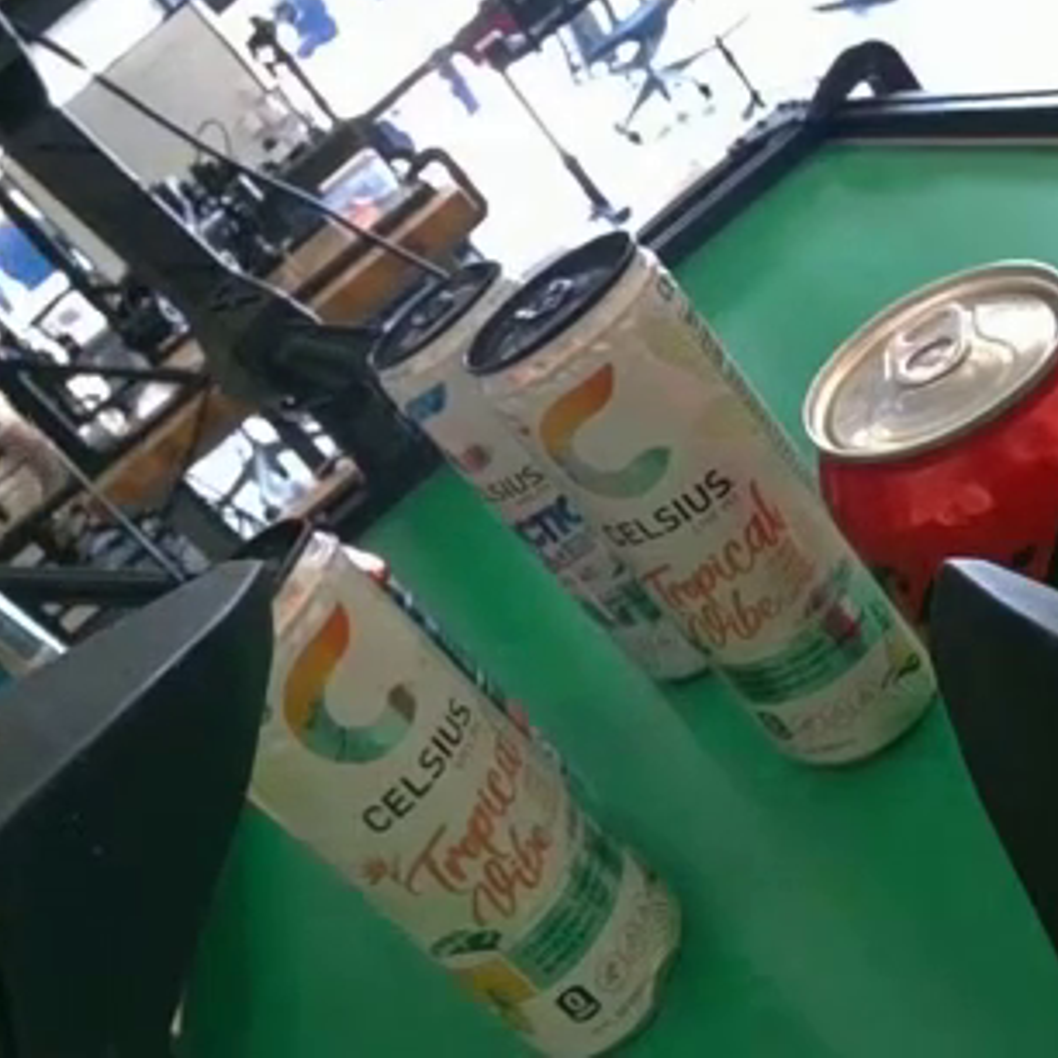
Prompt: Would a robot be mistaken if it reported that the white can at x=409, y=783 appears right of the red can at x=1007, y=447 in the camera image?
Response: yes

Prompt: If you nudge a selection box from the white can at x=409, y=783 to the red can at x=1007, y=447 on this image using arrow keys, do you press left or right?
Response: right

